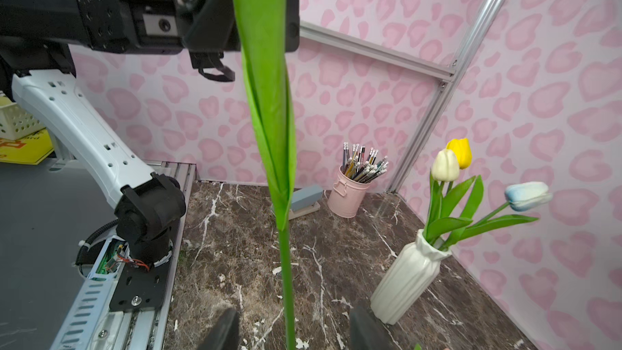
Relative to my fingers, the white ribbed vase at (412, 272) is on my right.
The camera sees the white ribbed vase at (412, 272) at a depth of 364 mm.
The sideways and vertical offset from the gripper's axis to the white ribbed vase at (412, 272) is 188 mm to the right and 186 mm down.
